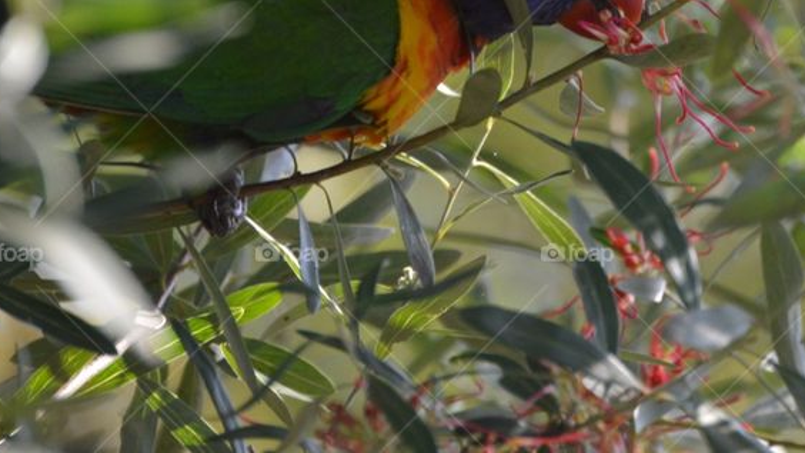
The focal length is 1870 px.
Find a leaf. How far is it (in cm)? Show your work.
Pixel: (156, 346)
Edges: (16, 400), (279, 295)
Size in the image = sqrt((279 - 16)^2 + (400 - 295)^2) = 283 px
Real size: about 6.8 cm
Depth = focal length * real size / size in the image = 1870 * 6.8 / 283 = 44.9 cm
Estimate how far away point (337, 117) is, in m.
0.525
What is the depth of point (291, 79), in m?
0.519
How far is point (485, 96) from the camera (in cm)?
44.1
